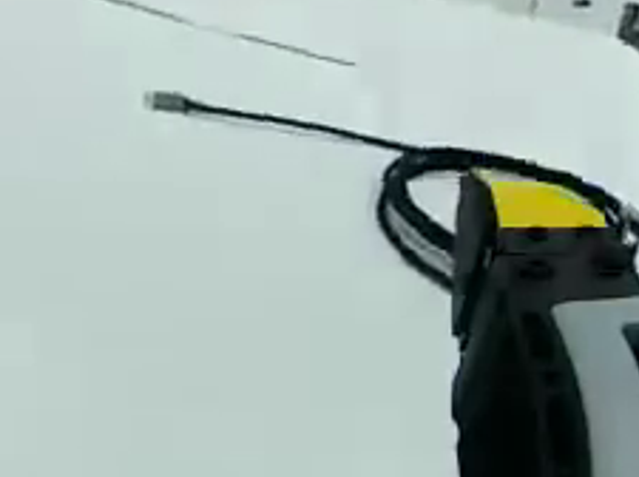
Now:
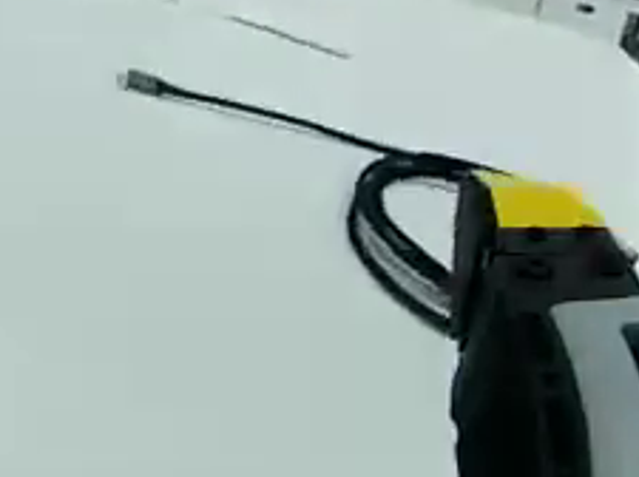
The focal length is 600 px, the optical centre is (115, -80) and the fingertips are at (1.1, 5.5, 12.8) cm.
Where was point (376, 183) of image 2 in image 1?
[400, 177]
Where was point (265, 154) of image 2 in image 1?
[282, 160]
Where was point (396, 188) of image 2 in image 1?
[419, 181]
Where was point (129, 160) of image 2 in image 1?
[139, 173]
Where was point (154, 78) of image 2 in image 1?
[180, 97]
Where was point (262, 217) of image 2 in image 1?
[279, 218]
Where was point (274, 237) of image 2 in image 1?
[290, 238]
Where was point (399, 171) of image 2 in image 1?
[416, 167]
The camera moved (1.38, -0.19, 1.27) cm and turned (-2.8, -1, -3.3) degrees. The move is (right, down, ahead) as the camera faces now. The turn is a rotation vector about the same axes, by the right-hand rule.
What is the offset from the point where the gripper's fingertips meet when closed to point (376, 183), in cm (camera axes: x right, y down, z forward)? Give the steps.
Same point in image 1: (400, 177)
Lens distortion: too large to triangulate
Depth ≈ 25.5 cm
Right of the camera ≈ 12.8 cm
Down from the camera ≈ 12.9 cm
Offset = (right, down, depth) - fingertips = (12.8, 12.9, 25.5) - (1.1, 5.5, 12.8) = (11.7, 7.4, 12.7) cm
Between the fingers? no
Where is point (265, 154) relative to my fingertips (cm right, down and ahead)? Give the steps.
Same point in image 1: (282, 160)
Lens distortion: too large to triangulate
Depth ≈ 29.4 cm
Right of the camera ≈ 7.9 cm
Down from the camera ≈ 12.4 cm
Offset = (right, down, depth) - fingertips = (7.9, 12.4, 29.4) - (1.1, 5.5, 12.8) = (6.8, 6.9, 16.6) cm
Between the fingers? no
